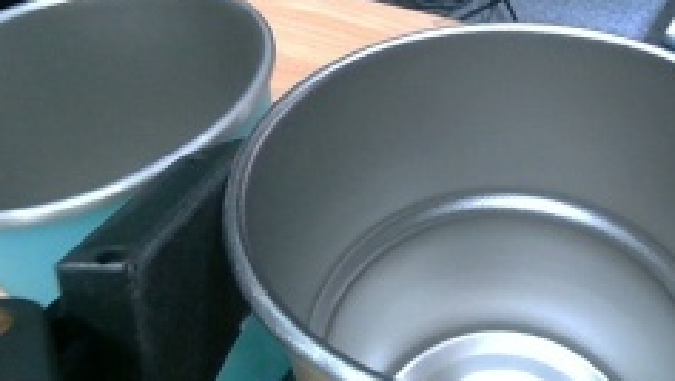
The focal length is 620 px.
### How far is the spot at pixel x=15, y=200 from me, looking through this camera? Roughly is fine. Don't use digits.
eighteen centimetres

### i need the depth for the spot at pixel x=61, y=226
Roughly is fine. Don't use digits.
twelve centimetres

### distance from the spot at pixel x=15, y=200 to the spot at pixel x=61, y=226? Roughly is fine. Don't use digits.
seven centimetres

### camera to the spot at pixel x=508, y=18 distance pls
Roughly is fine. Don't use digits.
one hundred fifty-five centimetres

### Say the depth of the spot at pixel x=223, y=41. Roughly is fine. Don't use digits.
seventeen centimetres

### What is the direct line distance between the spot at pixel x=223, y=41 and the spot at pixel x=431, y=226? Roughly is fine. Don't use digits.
eight centimetres

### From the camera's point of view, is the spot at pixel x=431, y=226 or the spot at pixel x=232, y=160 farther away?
the spot at pixel x=431, y=226

